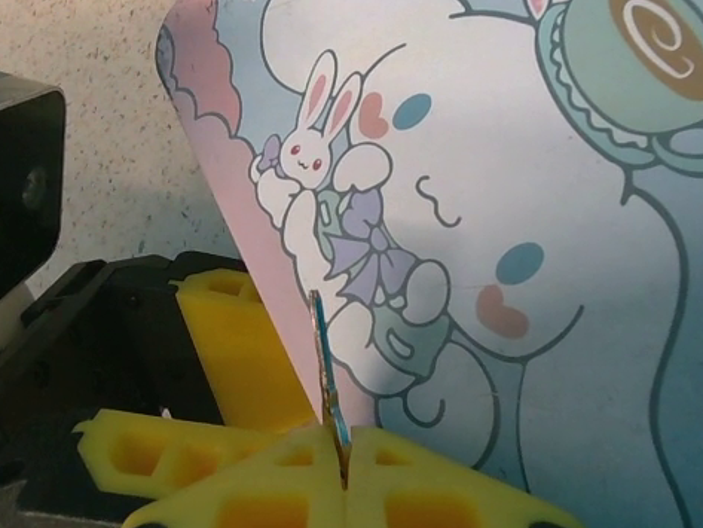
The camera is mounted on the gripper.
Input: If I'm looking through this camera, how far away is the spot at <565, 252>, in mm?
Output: 91
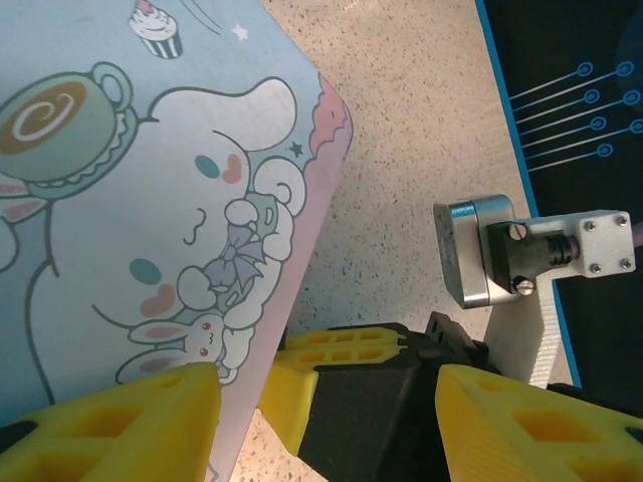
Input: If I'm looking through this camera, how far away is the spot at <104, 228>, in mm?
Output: 91
